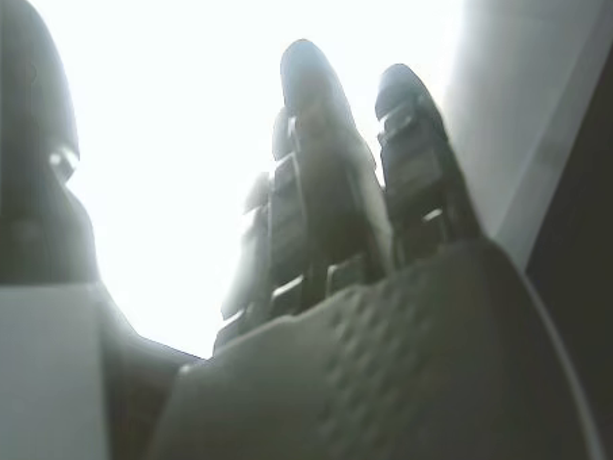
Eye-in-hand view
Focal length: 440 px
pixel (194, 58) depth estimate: 21.0 in
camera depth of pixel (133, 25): 20.8 in
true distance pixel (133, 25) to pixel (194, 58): 3.2 in
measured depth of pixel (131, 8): 20.5 in
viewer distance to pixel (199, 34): 20.4 in
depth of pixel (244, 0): 19.5 in
